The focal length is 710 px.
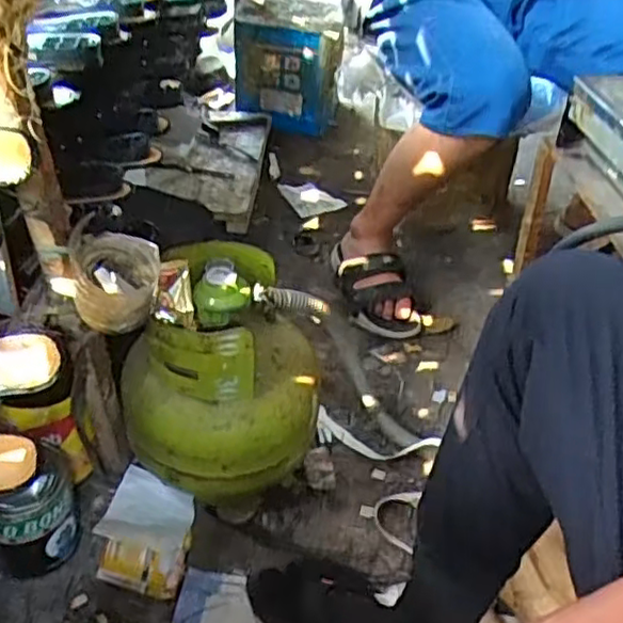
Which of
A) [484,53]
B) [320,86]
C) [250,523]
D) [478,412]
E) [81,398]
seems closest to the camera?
[478,412]

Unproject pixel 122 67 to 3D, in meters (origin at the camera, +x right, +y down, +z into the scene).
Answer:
(-0.298, -0.384, 1.109)

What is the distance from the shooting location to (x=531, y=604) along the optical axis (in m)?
0.776

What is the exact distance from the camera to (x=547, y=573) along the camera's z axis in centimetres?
77.5

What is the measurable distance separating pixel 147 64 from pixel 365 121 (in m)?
0.585

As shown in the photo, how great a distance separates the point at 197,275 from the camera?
849 mm

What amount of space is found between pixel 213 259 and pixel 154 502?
326mm

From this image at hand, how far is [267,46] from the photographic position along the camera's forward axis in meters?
1.491

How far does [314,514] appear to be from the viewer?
93.1 cm

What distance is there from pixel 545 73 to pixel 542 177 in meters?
0.289

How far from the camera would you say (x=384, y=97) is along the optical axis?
4.153 ft

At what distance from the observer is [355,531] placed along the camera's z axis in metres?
0.921

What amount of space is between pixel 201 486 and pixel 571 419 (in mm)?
500

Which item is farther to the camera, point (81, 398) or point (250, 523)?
point (250, 523)

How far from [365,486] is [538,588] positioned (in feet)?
0.886

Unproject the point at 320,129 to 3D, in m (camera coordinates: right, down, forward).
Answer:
(0.021, -0.418, 1.629)

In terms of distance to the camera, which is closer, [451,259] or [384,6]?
[384,6]

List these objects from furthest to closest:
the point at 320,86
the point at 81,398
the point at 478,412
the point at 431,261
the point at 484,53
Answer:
the point at 320,86
the point at 431,261
the point at 484,53
the point at 81,398
the point at 478,412

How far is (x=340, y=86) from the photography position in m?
1.523

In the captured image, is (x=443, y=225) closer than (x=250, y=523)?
No

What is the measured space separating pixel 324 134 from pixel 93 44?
95.6 centimetres

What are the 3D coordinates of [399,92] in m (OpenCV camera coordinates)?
(0.150, -0.375, 1.213)

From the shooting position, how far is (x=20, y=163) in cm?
55.3
